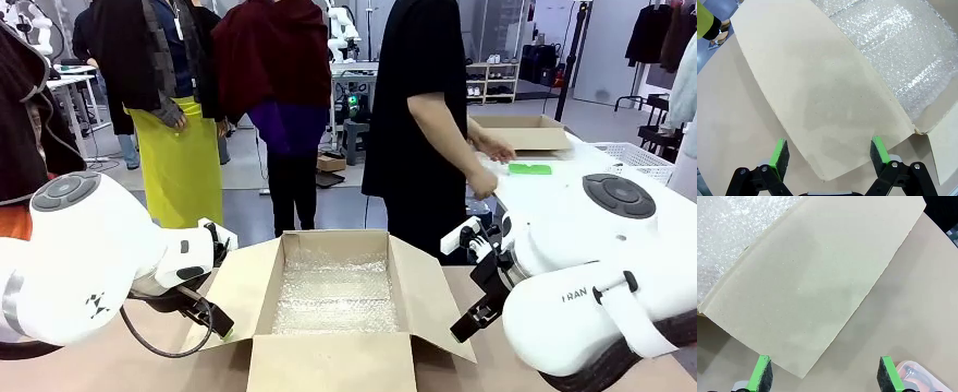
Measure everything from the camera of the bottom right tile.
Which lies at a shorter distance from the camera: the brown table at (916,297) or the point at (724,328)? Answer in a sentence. Of the point at (724,328) and the brown table at (916,297), the one nearer the lens is the point at (724,328).
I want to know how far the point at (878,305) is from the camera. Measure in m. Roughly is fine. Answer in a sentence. Looking through the camera, the point at (878,305) is about 0.27 m away.
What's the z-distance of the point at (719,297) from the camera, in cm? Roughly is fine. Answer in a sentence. The depth of the point at (719,297) is 14 cm.
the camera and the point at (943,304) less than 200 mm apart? No.
